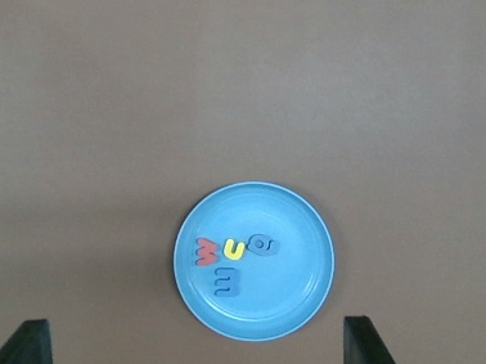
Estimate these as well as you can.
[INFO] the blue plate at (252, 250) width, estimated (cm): 20
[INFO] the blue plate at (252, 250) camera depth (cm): 63
